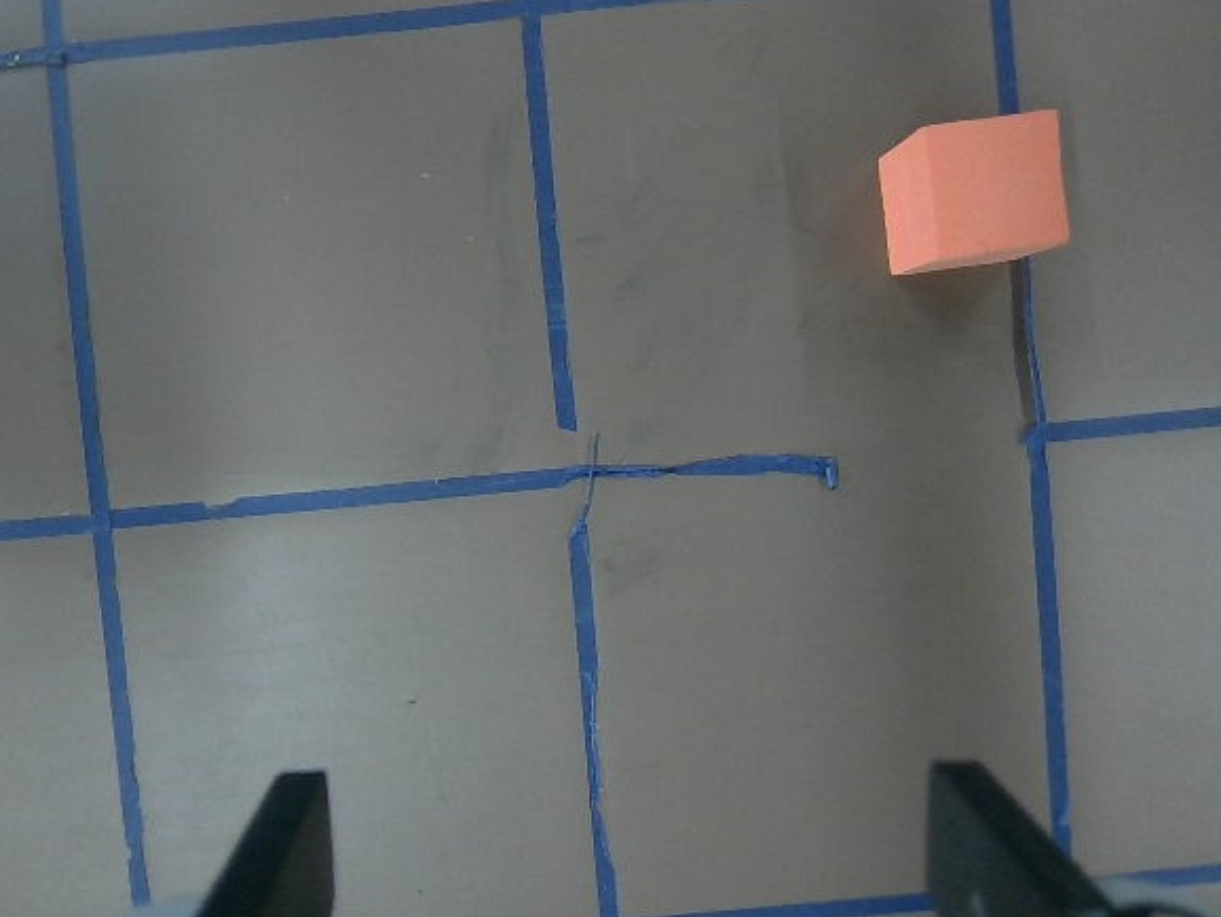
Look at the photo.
Could you estimate how far the orange block is from the camera, in inches? Roughly is fine.
about 17 in
Quick check: the orange block wider than 5 in?
no
